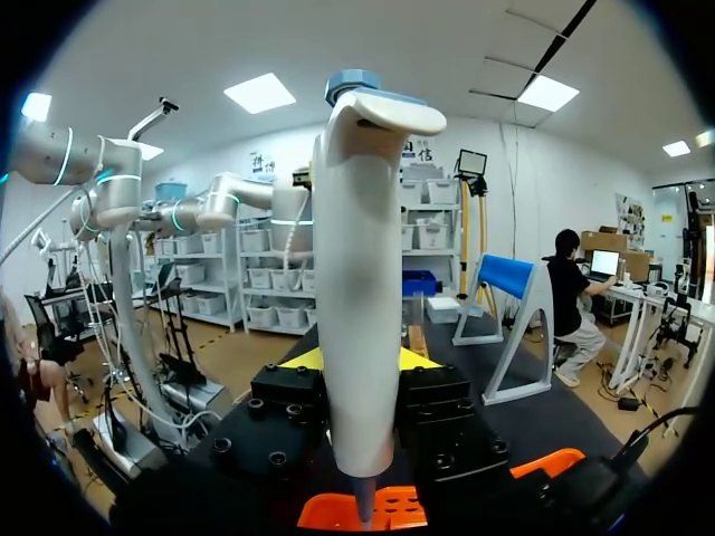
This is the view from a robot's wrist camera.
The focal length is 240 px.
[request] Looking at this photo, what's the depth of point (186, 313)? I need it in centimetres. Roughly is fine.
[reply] 270
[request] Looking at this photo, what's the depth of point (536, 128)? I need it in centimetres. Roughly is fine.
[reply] 222
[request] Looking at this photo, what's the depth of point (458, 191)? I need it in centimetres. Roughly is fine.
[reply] 205
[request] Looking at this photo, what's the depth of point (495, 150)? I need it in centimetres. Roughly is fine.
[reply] 237
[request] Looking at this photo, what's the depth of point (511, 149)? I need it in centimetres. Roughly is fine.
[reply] 233
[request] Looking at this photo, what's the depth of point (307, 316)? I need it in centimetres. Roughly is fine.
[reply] 248
